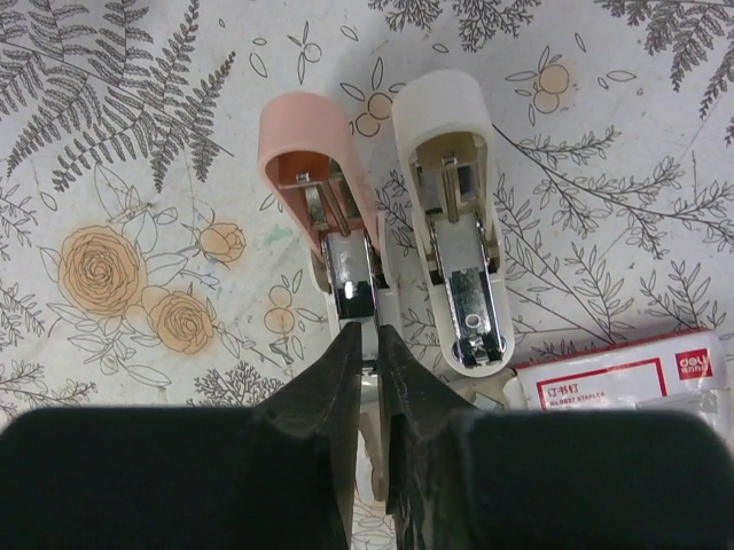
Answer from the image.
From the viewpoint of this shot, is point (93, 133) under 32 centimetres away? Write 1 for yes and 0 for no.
1
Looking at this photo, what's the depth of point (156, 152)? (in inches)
6.9
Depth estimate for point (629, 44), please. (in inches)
5.9
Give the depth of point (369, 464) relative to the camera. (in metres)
0.188
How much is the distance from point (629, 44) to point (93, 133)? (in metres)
0.201
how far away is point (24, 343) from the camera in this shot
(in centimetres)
19.9
